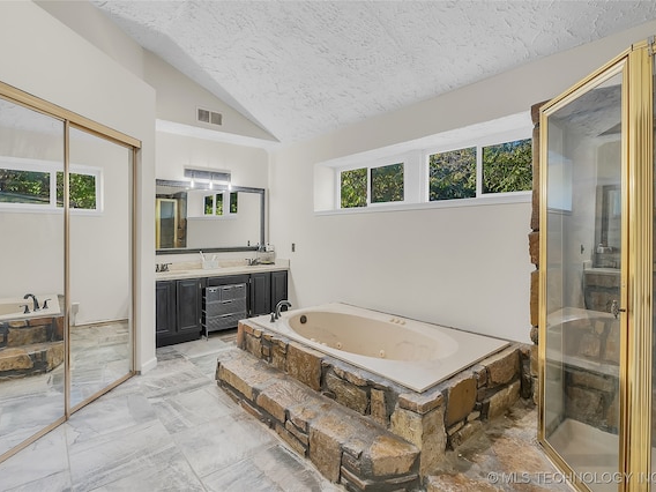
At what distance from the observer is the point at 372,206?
3.87 m

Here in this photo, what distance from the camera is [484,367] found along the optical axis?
2.12 metres

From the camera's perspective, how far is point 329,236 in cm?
412

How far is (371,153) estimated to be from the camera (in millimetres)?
3672

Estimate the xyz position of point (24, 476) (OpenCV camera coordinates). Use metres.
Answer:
(-1.57, 1.19, 1.78)

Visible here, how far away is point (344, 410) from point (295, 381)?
1.70 feet

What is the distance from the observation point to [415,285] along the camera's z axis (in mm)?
3218

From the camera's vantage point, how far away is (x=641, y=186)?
1.31 meters

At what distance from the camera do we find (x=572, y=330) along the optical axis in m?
1.93

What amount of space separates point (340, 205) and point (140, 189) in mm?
2338

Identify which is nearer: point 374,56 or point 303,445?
point 303,445

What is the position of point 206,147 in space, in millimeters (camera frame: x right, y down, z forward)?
(-1567, -1270, 4412)

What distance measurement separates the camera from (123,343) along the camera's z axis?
2.89 metres

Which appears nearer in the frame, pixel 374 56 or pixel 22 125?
pixel 22 125

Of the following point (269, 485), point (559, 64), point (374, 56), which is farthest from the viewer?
point (374, 56)

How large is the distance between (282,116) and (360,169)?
112 cm

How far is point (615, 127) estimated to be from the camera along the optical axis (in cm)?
153

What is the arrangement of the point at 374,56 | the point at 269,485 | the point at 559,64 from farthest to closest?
the point at 374,56 > the point at 559,64 > the point at 269,485

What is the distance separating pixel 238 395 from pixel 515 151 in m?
2.96

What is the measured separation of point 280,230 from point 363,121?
196 cm

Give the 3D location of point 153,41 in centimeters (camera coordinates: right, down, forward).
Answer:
(-164, -192, 321)

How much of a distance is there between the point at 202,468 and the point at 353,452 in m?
0.83

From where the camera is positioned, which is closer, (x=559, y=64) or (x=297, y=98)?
(x=559, y=64)
